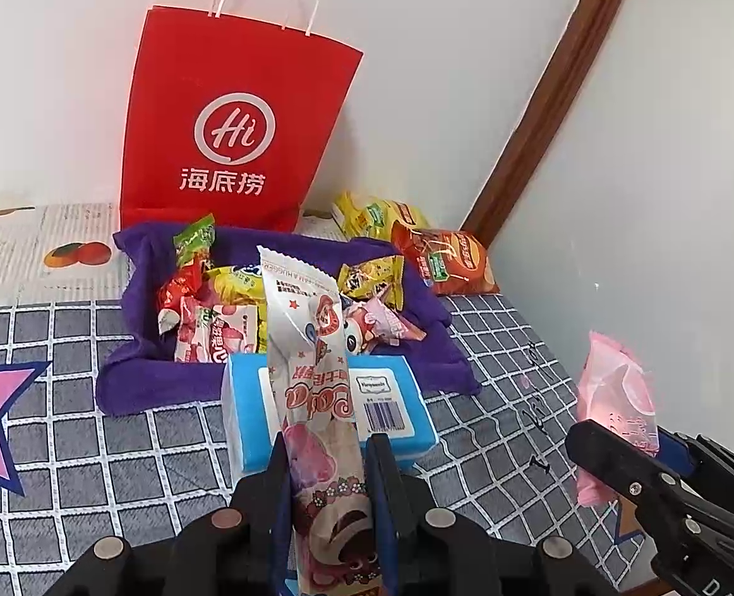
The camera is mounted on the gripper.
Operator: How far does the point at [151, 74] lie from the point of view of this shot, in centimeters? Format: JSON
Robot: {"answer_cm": 27.5}
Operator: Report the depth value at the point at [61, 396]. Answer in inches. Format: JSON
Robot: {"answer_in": 9.0}
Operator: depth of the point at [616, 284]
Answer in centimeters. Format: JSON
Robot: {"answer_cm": 61.0}
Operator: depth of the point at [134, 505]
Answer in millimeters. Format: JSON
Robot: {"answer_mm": 200}
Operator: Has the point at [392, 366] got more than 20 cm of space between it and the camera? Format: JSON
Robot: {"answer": true}
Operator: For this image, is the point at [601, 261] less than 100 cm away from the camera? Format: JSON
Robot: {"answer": true}
